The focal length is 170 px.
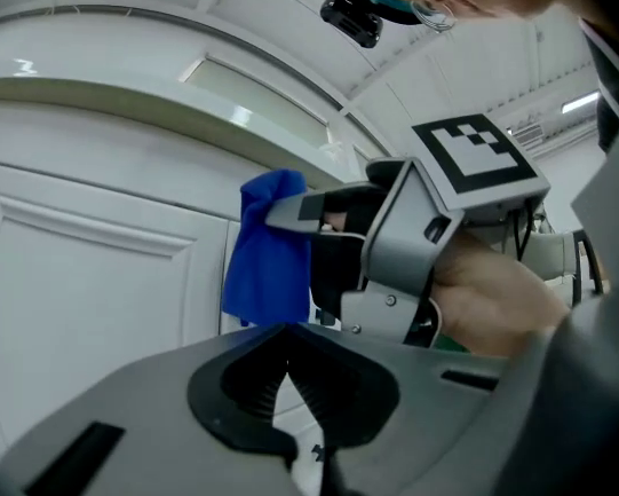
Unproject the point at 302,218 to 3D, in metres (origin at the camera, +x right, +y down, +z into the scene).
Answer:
(-0.005, -0.022, 0.128)

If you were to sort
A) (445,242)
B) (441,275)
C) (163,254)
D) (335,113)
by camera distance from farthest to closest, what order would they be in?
(335,113) → (163,254) → (441,275) → (445,242)

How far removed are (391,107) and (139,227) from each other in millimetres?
3016

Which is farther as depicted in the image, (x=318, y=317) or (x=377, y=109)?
(x=377, y=109)

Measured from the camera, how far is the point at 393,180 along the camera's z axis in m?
0.105

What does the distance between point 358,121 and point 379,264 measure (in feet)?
9.253

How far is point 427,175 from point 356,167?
6.217ft

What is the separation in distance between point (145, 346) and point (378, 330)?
18.2 cm

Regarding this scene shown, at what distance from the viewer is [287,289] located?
0.139 meters

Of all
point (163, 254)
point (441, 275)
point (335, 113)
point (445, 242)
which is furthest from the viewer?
point (335, 113)

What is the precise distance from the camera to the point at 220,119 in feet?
0.492

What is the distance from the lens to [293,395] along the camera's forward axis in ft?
0.573

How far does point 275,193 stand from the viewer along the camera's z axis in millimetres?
148

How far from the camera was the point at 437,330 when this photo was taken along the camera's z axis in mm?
93

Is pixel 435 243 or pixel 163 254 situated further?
pixel 163 254

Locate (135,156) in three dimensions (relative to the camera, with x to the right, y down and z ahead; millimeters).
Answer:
(-177, -96, 112)

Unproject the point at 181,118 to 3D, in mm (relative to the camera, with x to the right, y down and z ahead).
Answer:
(-139, -146, 132)

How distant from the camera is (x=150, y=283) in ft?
0.369

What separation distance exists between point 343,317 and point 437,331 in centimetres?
6.1

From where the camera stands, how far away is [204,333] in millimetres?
132

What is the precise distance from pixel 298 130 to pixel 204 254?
176.9 cm

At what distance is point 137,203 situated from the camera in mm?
111

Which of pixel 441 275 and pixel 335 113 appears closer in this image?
pixel 441 275
